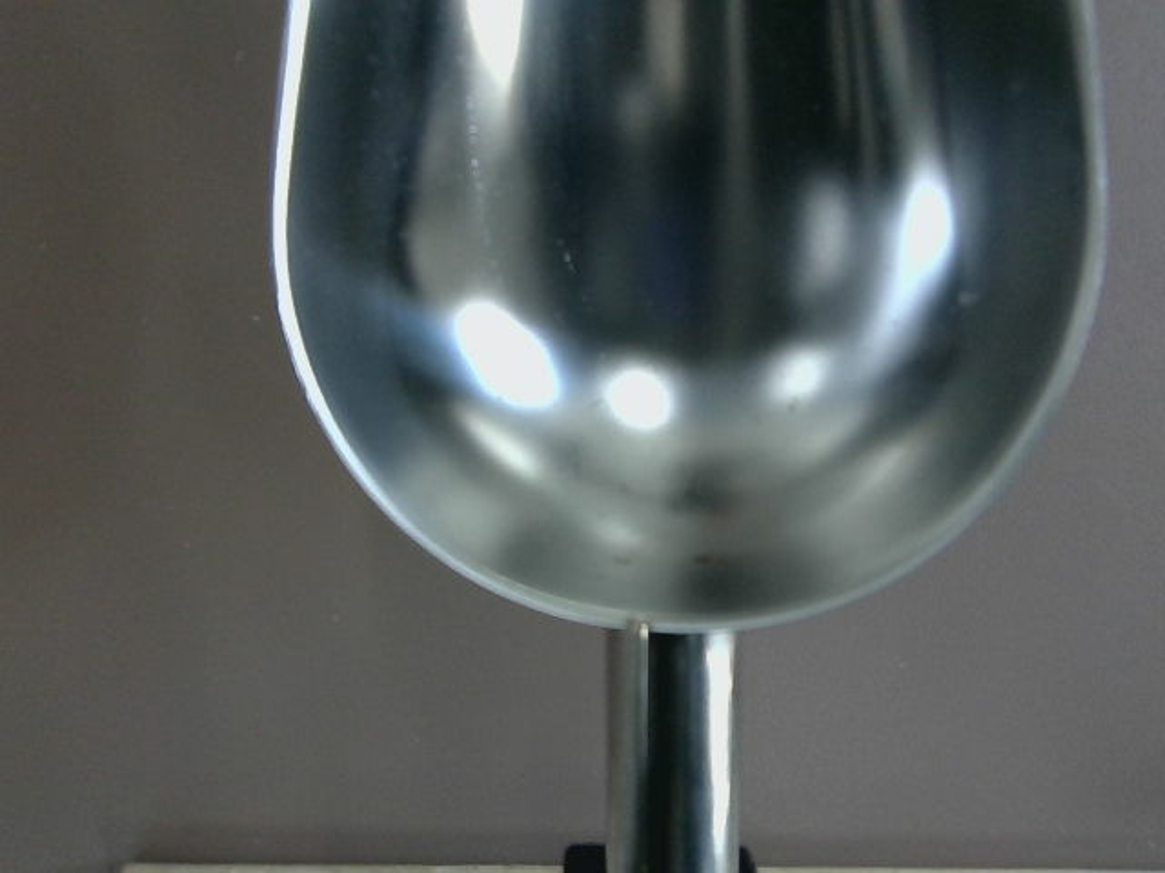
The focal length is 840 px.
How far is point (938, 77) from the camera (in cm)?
12.7
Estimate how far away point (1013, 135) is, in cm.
12.9
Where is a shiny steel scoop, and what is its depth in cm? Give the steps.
Pixel: (685, 304)
Opposite edges: (284, 319), (1089, 319)
Apparent size = 1089 - 284 = 805 px
Actual size ≈ 12.4 cm
Distance = focal length * actual size / apparent size = 840 * 12.4 / 805 = 12.9 cm
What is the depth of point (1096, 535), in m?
0.222
